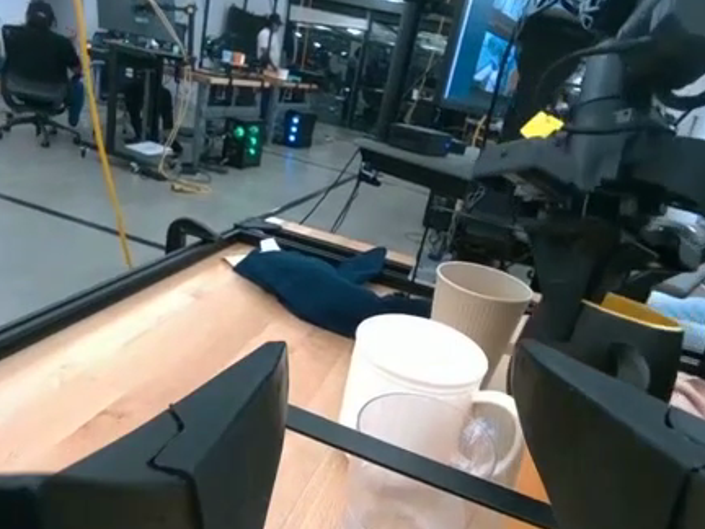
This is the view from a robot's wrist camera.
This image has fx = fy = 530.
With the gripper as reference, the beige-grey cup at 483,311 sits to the right.
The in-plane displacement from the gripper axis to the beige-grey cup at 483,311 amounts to 3.4 inches right and 4.2 inches down.
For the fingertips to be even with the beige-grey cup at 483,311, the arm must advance 10.7 inches.
